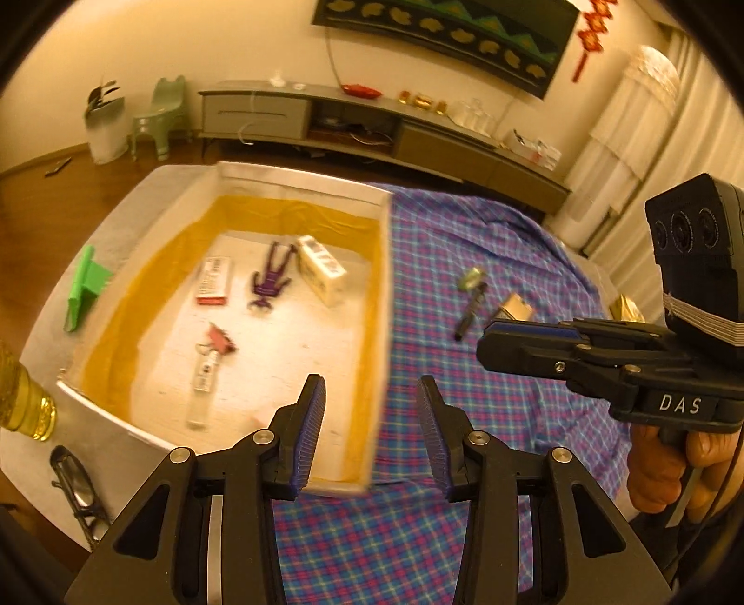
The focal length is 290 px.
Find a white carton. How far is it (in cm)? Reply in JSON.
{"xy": [321, 270], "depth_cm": 31.1}
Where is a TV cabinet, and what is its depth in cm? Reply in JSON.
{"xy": [372, 126], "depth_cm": 149.2}
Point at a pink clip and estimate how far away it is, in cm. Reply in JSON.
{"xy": [219, 342], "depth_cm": 26.8}
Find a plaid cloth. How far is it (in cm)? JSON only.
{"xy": [508, 411], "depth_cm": 31.4}
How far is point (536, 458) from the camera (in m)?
0.068
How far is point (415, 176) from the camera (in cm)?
159.7
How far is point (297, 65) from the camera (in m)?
1.203
